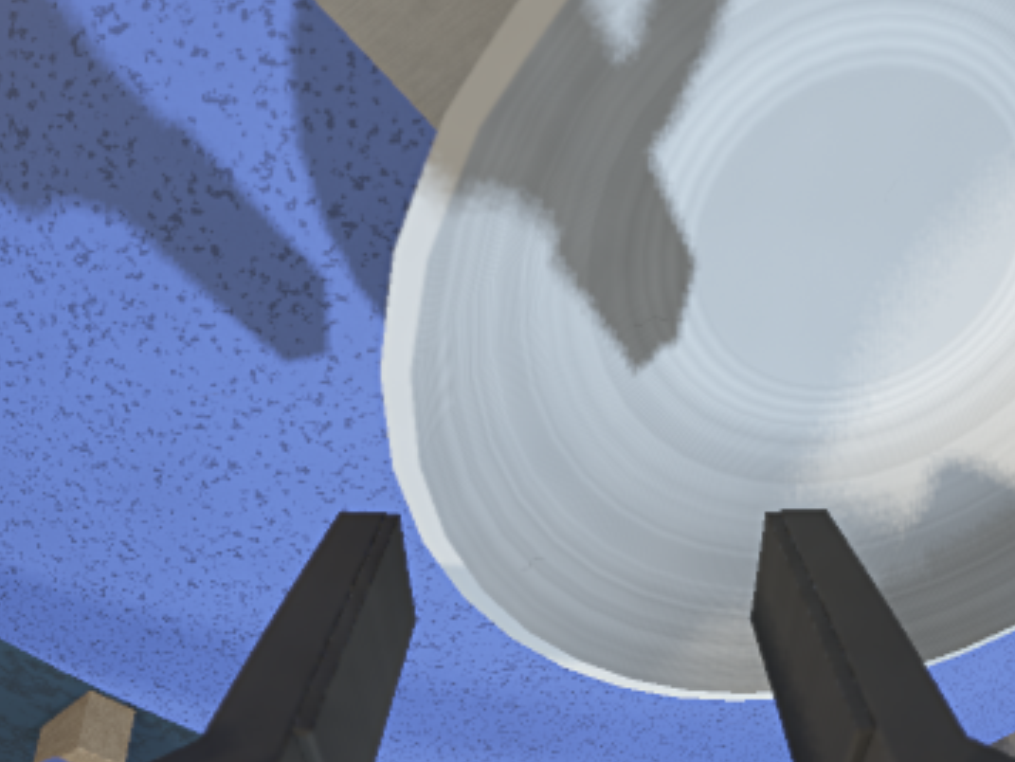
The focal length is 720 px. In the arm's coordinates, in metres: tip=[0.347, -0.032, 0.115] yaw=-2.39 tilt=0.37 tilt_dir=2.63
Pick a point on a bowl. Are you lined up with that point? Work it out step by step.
Bowl: at (871, 217)
Spot straight below the gripper: (569, 479)
Offset right in the picture ≈ 0.054 m
Offset up in the picture ≈ 0.034 m
Picture right, in the arm's axes = (cos(yaw), sin(yaw)) = (cos(-2.39), sin(-2.39)) = (-0.731, -0.683)
Picture up, in the arm's axes = (-sin(yaw), cos(yaw)) = (0.683, -0.731)
Move = offset right · picture right + offset up · picture up = 0.054 · (-0.731, -0.683) + 0.034 · (0.683, -0.731) = (-0.016, -0.062) m
Target = tip + move = (0.347, -0.032) + (-0.016, -0.062) = (0.331, -0.094) m
Distance to move = √((-0.016)² + (-0.062)²) = 0.064 m
Lined up (within 0.02 m)? 0.064 ≥ 0.02, so no
